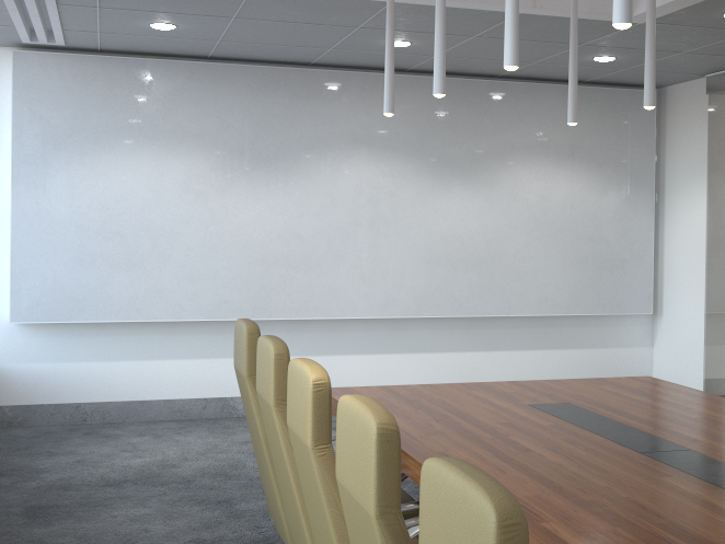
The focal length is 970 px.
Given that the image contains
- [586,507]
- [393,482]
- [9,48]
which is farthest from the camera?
[9,48]

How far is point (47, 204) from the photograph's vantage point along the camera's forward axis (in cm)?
896

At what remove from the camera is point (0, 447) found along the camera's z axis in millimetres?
8363

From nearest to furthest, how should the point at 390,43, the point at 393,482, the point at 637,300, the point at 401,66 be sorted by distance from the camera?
the point at 393,482, the point at 390,43, the point at 401,66, the point at 637,300

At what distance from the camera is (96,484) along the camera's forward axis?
7194 millimetres

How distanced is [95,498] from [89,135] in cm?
364

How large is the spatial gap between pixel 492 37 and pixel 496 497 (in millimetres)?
6754

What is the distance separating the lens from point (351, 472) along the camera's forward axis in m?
2.75

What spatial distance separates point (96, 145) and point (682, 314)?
623 centimetres

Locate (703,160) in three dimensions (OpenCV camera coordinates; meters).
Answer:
(3.54, -1.16, 9.90)

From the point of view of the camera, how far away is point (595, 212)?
10375 millimetres

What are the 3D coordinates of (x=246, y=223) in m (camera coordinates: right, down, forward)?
(-1.11, -0.47, 9.43)

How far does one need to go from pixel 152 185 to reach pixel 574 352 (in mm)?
4836

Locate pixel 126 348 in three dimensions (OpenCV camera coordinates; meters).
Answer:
(-2.24, 0.73, 9.40)

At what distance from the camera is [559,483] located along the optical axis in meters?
3.82

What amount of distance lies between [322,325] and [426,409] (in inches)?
181

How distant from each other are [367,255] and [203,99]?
2.21 m

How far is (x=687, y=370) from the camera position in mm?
10226

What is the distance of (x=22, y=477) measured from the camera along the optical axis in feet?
24.2

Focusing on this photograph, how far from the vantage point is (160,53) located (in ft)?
30.1

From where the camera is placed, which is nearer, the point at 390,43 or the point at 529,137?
the point at 390,43

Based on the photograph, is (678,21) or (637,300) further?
(637,300)

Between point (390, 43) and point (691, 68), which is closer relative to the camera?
point (390, 43)
